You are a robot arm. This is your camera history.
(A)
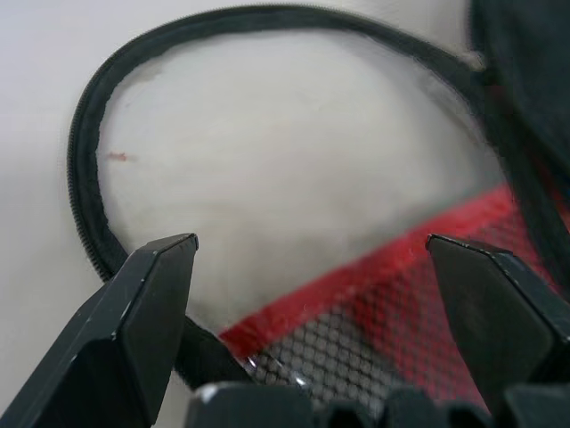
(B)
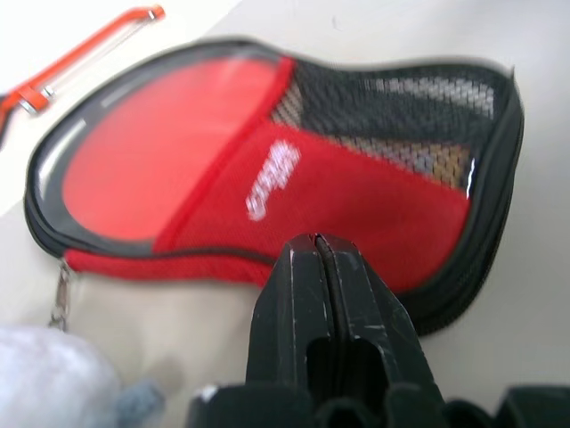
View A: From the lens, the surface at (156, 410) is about 6.9 cm away.
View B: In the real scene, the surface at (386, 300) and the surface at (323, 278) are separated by 1.3 cm, point to point.
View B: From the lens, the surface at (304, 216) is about 12.4 cm away.
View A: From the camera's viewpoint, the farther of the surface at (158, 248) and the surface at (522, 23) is the surface at (522, 23).
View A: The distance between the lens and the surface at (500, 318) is 6.9 cm.
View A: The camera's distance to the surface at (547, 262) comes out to 12.9 cm.
